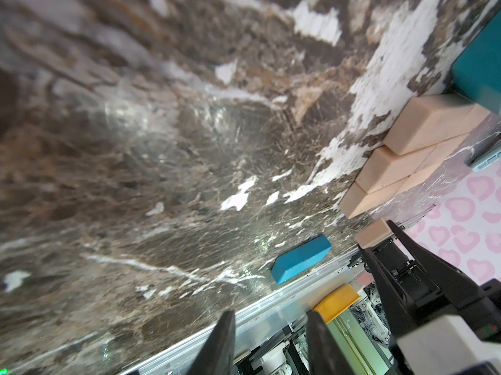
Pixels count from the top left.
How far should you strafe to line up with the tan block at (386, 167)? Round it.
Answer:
0.08 m right
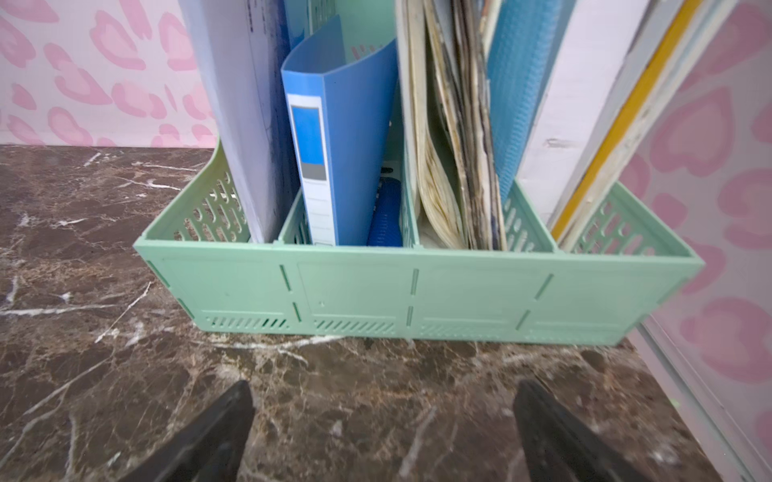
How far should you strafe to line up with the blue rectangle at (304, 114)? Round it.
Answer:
0.04 m left
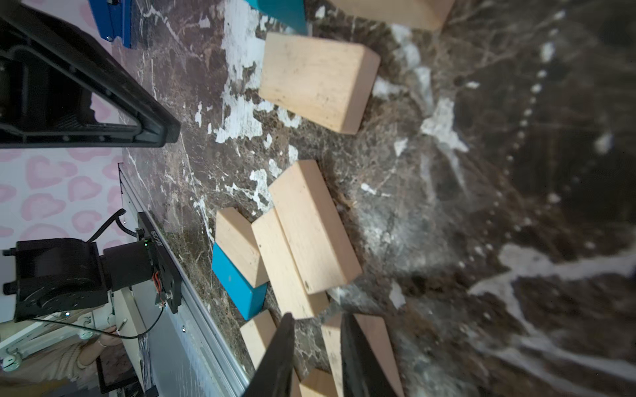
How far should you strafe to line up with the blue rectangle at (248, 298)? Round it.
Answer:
0.05 m left
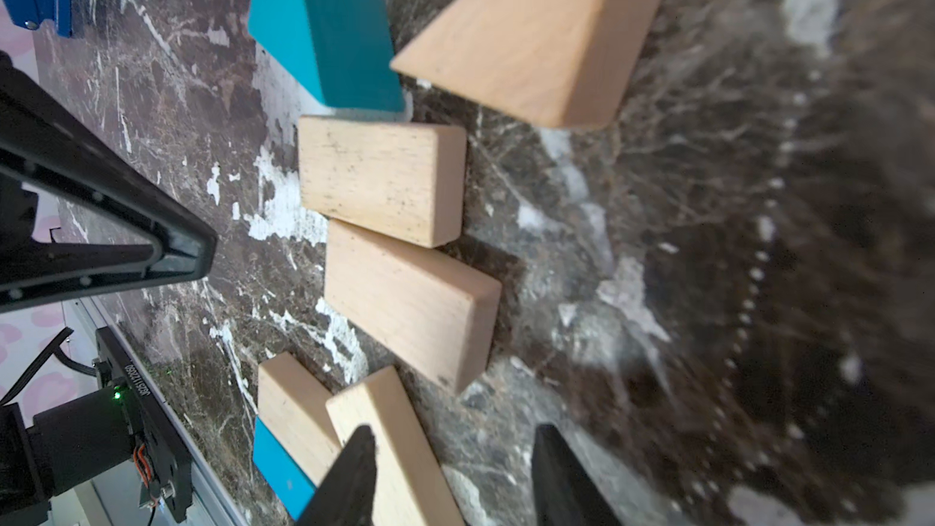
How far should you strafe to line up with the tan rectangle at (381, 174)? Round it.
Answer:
0.02 m left
